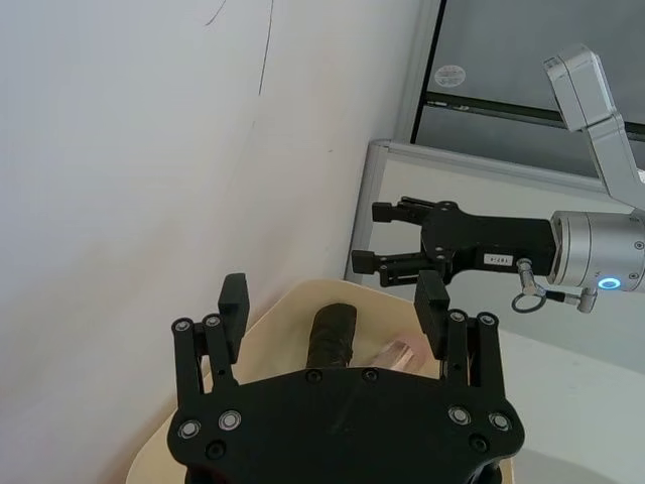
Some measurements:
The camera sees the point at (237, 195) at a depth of 35.3 cm.
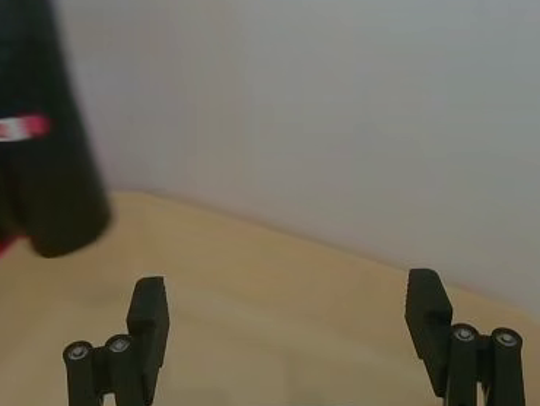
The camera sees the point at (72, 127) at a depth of 25.6 cm.
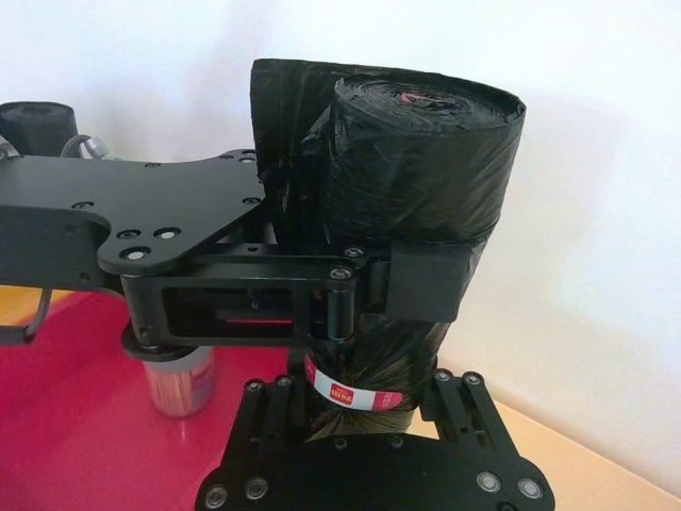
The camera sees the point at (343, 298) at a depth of 9.6 cm.
